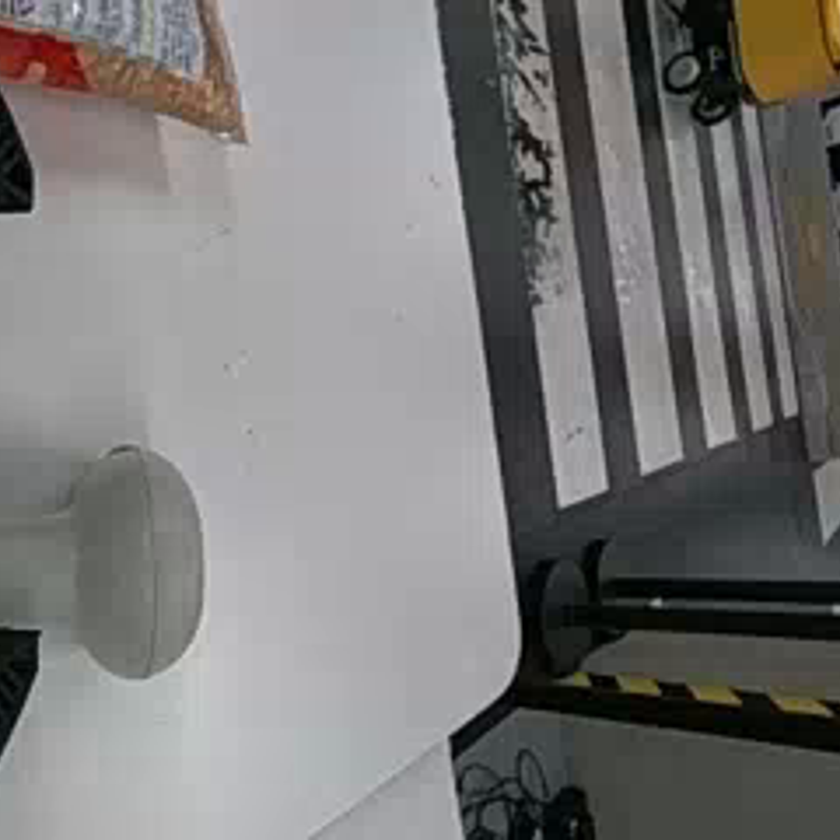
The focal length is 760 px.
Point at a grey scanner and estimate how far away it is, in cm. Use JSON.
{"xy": [141, 561], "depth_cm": 19.6}
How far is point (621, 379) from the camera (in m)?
2.78
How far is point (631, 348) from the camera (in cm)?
289.9
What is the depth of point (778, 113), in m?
5.82
